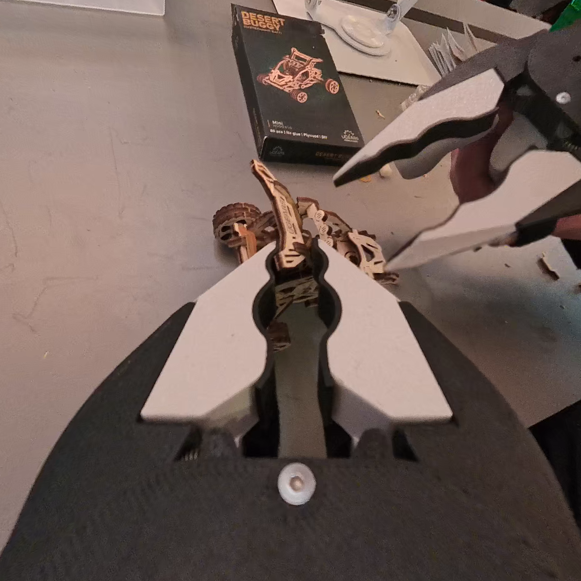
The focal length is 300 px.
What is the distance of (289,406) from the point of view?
177 millimetres

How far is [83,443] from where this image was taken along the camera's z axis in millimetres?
61

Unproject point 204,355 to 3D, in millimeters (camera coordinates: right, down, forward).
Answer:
(-22, 16, 79)

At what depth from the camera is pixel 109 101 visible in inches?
8.89

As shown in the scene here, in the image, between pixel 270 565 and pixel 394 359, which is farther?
pixel 394 359

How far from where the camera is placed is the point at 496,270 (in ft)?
0.91

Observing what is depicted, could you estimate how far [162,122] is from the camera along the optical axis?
0.23 metres

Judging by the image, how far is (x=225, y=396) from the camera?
68 millimetres

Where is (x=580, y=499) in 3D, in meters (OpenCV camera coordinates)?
(0.195, 0.139, 0.205)

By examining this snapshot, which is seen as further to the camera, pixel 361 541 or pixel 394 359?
pixel 394 359

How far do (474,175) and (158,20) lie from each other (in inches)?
12.69

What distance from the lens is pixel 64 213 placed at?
0.18 m

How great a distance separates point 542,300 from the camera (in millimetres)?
278

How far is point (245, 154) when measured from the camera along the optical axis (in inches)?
9.64

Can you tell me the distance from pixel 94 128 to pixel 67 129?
1.6 centimetres

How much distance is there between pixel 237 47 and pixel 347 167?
0.703ft

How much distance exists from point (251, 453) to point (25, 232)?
17.5 cm

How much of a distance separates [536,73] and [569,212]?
0.248 feet

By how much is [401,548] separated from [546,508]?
27 mm

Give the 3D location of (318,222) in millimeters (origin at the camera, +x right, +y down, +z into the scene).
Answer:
(15, -36, 155)
